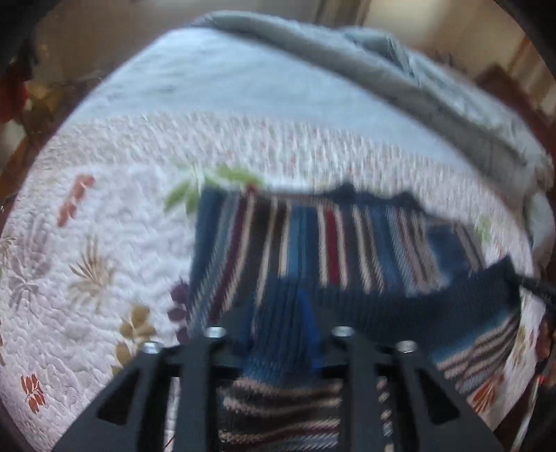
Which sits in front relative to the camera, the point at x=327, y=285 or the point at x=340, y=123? the point at x=327, y=285
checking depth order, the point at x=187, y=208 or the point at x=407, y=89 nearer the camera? the point at x=187, y=208
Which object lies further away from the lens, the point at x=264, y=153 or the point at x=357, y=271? the point at x=264, y=153
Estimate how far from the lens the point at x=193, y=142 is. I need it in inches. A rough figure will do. 12 inches
